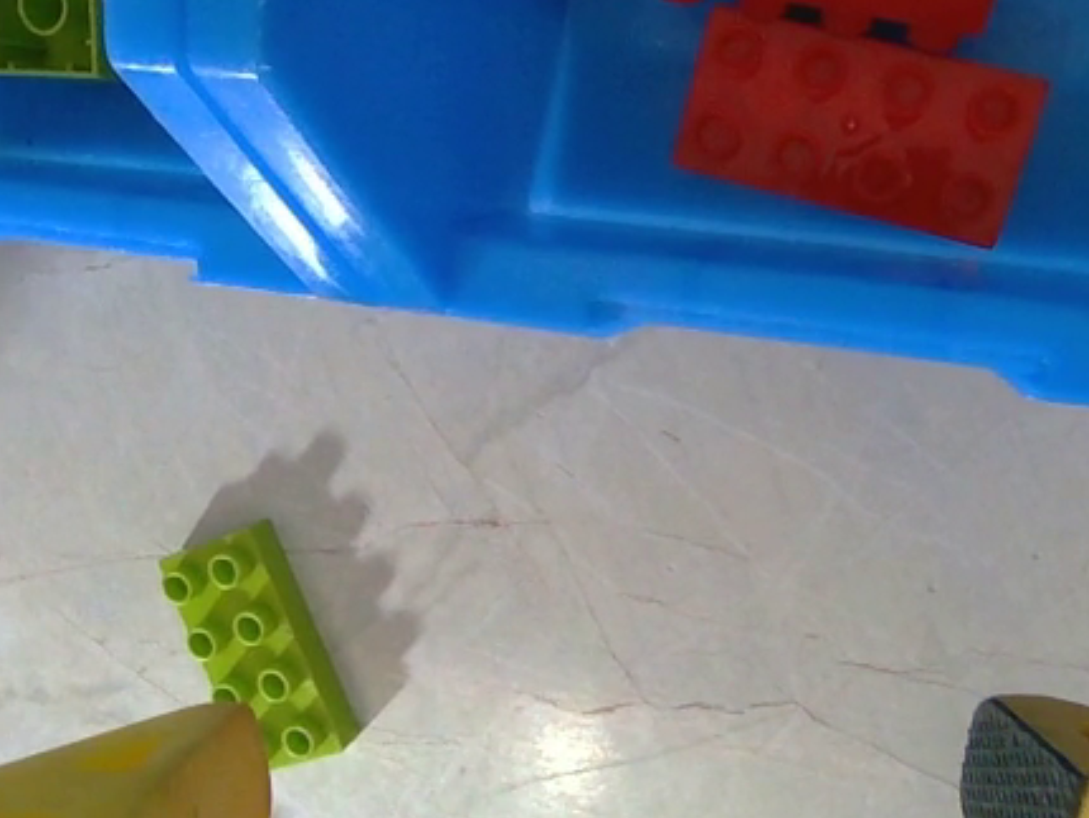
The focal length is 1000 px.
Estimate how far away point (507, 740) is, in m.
0.255
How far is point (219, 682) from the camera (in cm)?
26.2
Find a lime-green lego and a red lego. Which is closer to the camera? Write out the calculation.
Lime-green lego: pixel (249, 629), depth ≈ 25.6 cm
Red lego: pixel (897, 135), depth ≈ 18.4 cm
Compare the depths: 18.4 < 25.6
Answer: red lego
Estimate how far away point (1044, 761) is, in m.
0.078
